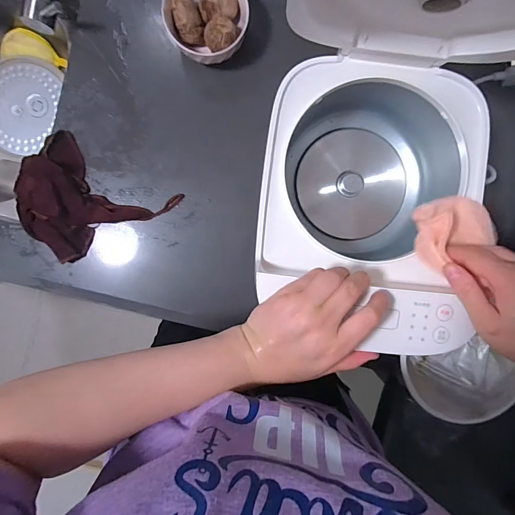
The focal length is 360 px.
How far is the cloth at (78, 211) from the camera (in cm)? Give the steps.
Opposite edges: (45, 141), (170, 210)
True span ≈ 20.8 cm
Apparent span = √((170 − 45)² + (210 − 141)²) = 143 px
Distance from the camera = focal length × true span ÷ apparent span = 360 × 20.8 ÷ 143 = 52.4 cm
